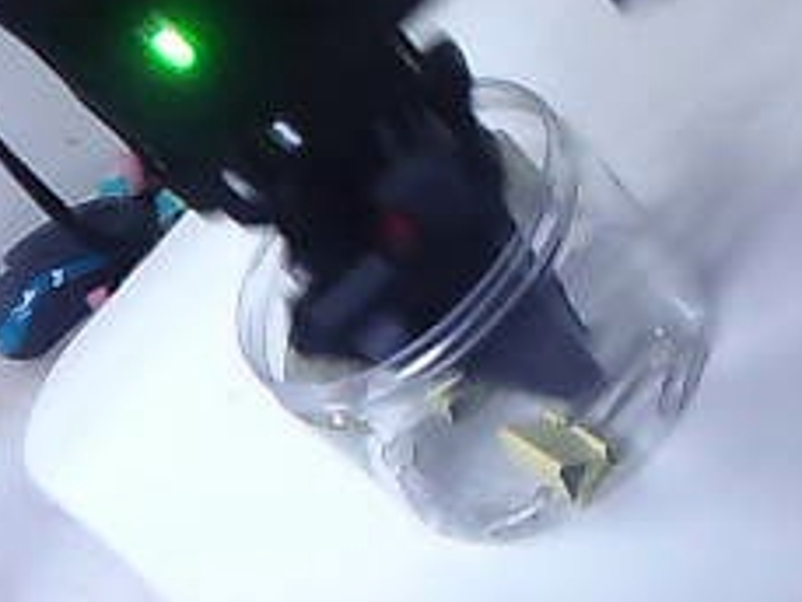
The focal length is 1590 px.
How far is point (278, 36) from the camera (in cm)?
33.3
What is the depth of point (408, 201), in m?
0.331
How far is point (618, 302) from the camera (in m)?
0.373
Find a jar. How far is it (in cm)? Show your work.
Pixel: (492, 463)
Opposite edges: (340, 443), (640, 213)
Size in the image = √((640 - 340)² + (443 - 213)²) = 378 px
True size ≈ 9.1 cm
Depth = focal length × true size / size in the image = 1590 × 9.1 / 378 = 38.3 cm
